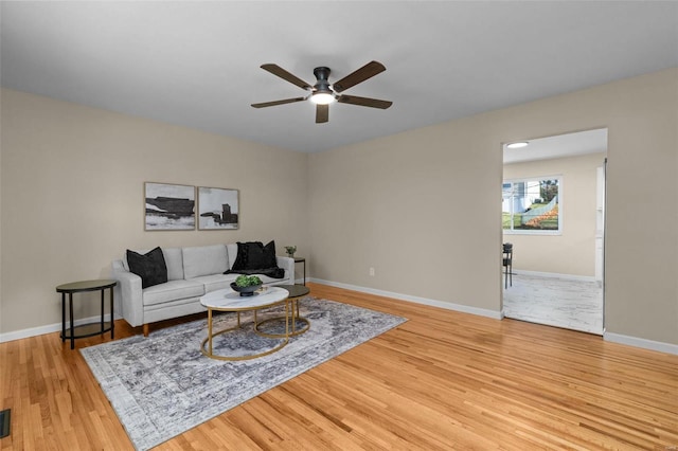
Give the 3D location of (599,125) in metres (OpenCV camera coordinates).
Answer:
(2.81, -1.08, 3.25)

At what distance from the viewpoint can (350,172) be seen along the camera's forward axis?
227 inches

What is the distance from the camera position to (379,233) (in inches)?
209

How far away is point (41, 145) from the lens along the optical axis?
11.3 ft

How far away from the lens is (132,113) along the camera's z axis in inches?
158

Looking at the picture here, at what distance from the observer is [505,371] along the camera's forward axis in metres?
2.59

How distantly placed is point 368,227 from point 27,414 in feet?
14.9

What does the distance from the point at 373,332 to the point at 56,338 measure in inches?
139

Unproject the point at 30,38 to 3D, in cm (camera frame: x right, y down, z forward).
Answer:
(-240, -145, 233)

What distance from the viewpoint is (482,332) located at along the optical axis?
348cm

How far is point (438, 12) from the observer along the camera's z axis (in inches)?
81.5

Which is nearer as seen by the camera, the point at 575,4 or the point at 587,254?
the point at 575,4

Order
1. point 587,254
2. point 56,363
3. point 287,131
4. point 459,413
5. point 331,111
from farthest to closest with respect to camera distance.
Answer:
1. point 587,254
2. point 287,131
3. point 331,111
4. point 56,363
5. point 459,413

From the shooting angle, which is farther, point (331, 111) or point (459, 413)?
point (331, 111)

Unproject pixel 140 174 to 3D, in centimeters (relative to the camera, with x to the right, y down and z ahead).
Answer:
(-276, -72, 418)

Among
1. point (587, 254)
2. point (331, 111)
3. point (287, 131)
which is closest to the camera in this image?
point (331, 111)

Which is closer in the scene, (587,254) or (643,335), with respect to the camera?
(643,335)

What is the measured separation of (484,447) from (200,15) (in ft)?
10.8

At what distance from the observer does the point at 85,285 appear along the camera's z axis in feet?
10.9

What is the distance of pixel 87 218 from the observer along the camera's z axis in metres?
3.76

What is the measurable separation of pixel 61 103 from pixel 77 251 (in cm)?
178

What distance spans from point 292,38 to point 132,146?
9.98 feet

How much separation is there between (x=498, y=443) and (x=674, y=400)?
153 centimetres
